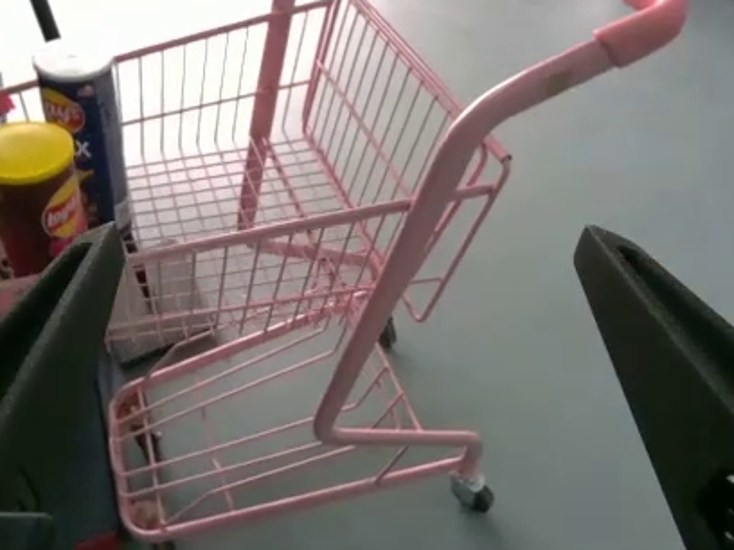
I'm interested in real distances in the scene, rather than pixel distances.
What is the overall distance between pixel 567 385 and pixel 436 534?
16.73 inches

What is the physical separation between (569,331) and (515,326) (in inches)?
4.60

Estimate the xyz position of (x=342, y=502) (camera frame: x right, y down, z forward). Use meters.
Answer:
(-0.049, 0.405, 1.067)

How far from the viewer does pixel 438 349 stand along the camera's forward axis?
1.297 meters

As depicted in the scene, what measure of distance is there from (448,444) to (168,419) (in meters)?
0.497

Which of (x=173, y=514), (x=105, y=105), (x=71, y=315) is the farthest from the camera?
(x=173, y=514)

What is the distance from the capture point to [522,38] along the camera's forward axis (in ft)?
7.294

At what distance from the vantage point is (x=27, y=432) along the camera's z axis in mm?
76

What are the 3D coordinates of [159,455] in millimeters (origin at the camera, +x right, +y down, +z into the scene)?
(-367, 317, 1012)

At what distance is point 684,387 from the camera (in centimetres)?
9.2

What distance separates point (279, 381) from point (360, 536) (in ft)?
1.027

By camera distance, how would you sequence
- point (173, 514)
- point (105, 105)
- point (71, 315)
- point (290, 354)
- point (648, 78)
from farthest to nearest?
1. point (648, 78)
2. point (290, 354)
3. point (173, 514)
4. point (105, 105)
5. point (71, 315)

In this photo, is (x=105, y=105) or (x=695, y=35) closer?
(x=105, y=105)

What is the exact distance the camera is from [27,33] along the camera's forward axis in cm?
188.8

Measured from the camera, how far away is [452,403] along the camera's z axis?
122.4 cm

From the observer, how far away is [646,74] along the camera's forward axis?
2.090 metres

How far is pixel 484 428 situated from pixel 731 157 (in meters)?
1.214

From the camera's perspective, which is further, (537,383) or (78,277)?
(537,383)

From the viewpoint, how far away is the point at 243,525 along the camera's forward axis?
1.022 meters

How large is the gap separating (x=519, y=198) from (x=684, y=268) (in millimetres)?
420

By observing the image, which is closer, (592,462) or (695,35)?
(592,462)

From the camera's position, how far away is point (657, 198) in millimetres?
1691

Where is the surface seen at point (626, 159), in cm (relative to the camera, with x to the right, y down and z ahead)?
(73.3, -33.4, 179.4)
